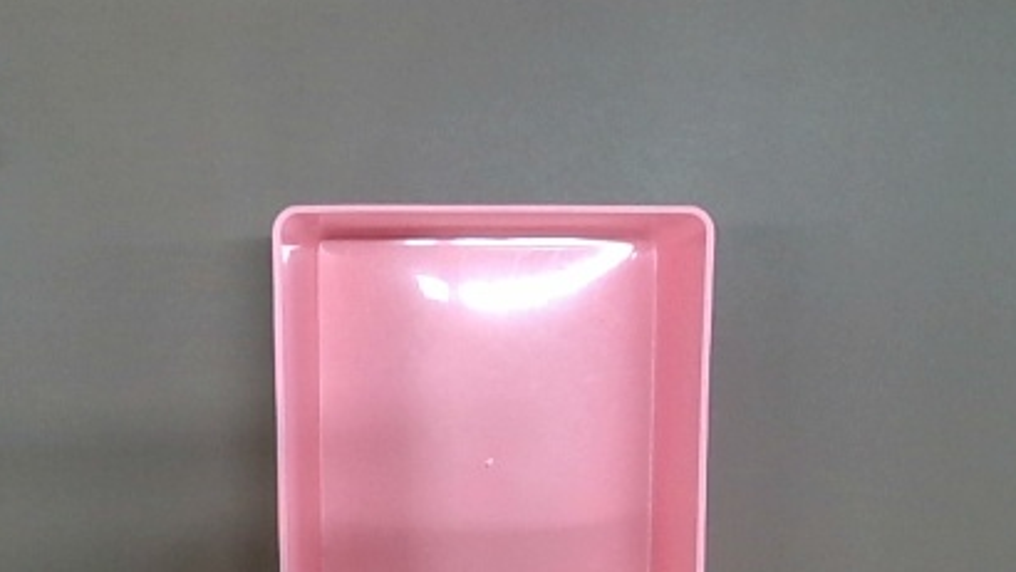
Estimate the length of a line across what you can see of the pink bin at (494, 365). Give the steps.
True span: about 24.5 cm
Edges: (281, 486), (705, 486)
Apparent span = 705 - 281 = 424 px
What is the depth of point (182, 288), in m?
0.619
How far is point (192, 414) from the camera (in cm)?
62.8
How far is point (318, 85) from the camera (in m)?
0.604
